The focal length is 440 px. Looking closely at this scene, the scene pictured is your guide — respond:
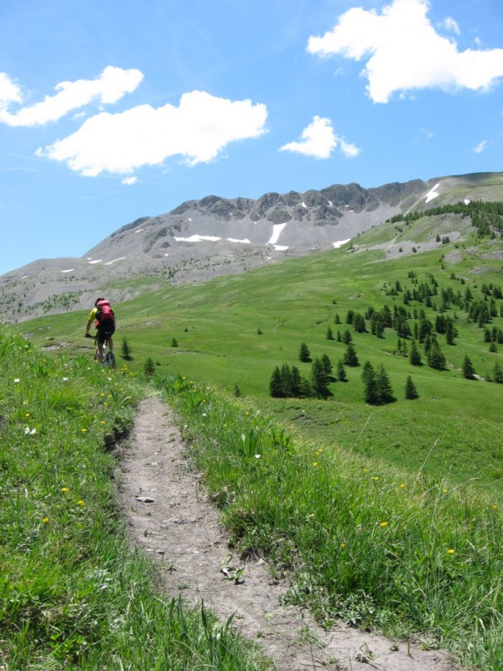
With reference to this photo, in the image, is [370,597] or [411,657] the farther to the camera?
[370,597]

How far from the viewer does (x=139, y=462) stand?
8.77 m

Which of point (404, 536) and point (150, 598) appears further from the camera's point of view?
point (404, 536)

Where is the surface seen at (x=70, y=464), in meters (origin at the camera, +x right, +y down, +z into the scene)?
(-2.67, 1.90, 6.57)

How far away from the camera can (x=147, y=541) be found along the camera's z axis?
5688mm

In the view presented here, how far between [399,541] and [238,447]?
11.1ft

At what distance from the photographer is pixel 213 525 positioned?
621 cm

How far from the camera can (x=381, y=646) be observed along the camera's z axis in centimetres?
380

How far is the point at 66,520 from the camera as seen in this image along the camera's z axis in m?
5.03

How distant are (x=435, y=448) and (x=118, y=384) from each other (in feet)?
70.2

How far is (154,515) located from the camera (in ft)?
21.5

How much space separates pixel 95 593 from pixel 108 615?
253 mm

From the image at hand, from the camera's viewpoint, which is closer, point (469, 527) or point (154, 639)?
point (154, 639)

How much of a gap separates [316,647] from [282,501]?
2.01 metres

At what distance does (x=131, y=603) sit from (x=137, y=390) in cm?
1104

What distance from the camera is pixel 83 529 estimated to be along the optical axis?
16.2 ft

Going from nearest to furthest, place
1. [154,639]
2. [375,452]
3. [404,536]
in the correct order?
[154,639] → [404,536] → [375,452]

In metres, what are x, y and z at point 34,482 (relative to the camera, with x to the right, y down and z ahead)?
(-2.81, 1.91, 5.77)

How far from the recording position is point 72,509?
5.35 meters

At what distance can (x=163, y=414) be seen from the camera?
41.1ft

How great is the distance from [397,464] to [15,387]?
2131 centimetres

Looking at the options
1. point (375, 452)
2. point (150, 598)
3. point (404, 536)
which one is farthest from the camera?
point (375, 452)

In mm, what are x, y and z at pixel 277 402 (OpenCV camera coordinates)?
(2234, 5822, 38812)
